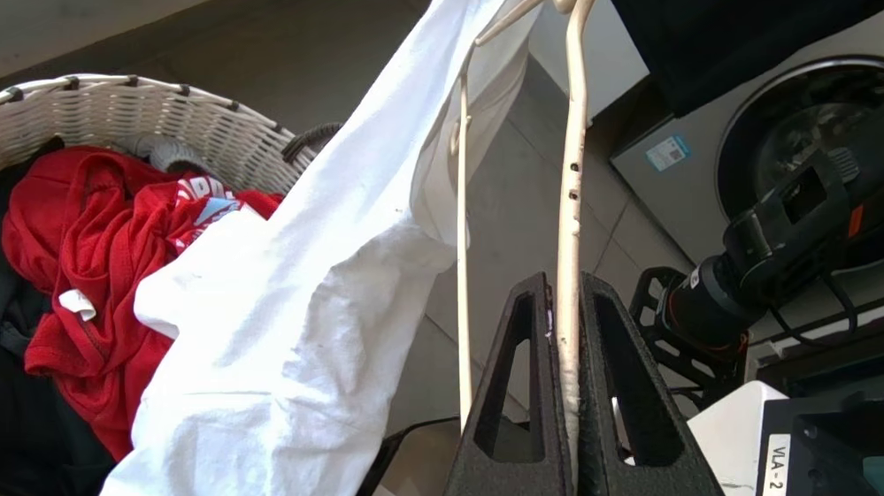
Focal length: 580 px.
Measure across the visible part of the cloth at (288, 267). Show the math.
Physical size ≈ 17.0 cm
Opposite edges: (204, 234), (418, 319)
Size in pixels = √((418 − 204)² + (319 − 234)²) = 230 px
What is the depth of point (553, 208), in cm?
133.5
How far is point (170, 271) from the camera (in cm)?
40.0
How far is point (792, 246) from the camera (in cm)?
50.5
